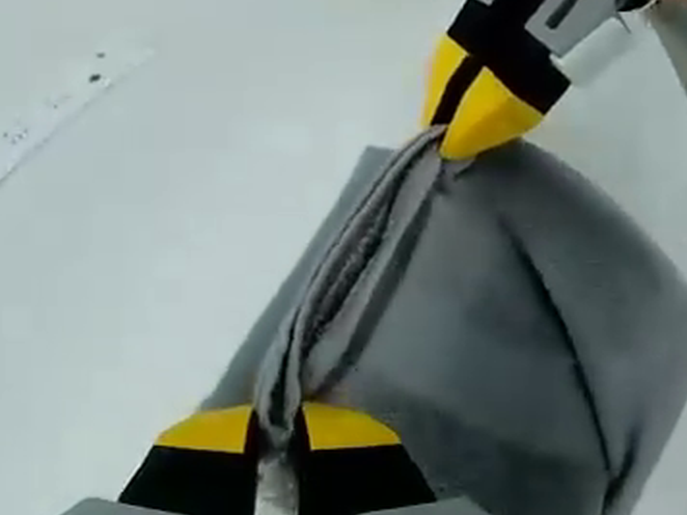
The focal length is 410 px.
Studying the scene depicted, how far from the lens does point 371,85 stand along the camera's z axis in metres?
0.28

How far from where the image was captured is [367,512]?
6.6cm

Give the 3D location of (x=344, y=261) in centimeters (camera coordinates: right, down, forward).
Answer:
(0.0, 0.1, 14.2)

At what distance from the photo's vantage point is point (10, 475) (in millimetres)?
120

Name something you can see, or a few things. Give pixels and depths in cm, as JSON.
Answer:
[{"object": "white table", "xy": [78, 272], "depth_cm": 17.6}, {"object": "grey towel", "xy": [541, 332], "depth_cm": 15.4}, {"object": "long white power strip", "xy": [0, 166], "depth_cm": 19.7}]

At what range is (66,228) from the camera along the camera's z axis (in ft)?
0.61

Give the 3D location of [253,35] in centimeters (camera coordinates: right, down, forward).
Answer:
(-7.0, -18.1, 29.4)

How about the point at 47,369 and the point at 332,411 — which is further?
the point at 47,369

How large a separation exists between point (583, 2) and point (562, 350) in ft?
0.43

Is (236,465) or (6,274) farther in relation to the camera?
(6,274)

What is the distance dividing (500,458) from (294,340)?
0.09 m

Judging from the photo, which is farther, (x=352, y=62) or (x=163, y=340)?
(x=352, y=62)

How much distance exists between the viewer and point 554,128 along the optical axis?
290mm

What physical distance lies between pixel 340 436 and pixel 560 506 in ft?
0.35

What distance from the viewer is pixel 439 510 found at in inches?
2.42

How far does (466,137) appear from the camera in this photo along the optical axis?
0.521ft

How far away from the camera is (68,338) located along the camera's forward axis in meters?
0.16

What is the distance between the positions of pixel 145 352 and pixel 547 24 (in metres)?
0.21
